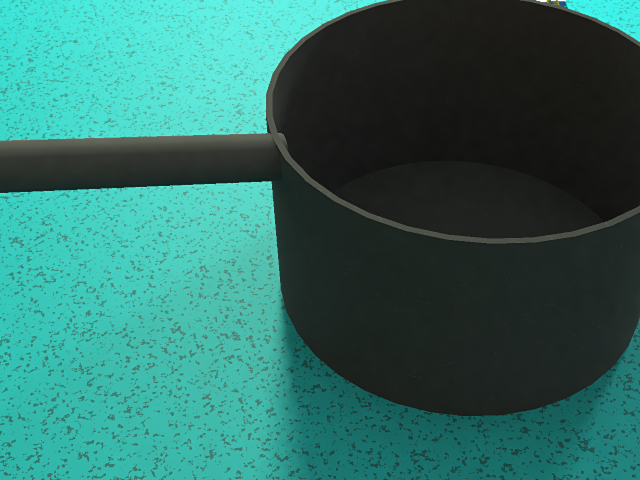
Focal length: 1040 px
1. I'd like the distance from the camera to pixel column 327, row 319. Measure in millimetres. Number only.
495
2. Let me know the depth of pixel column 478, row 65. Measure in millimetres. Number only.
588
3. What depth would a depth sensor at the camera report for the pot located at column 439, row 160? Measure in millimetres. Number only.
633
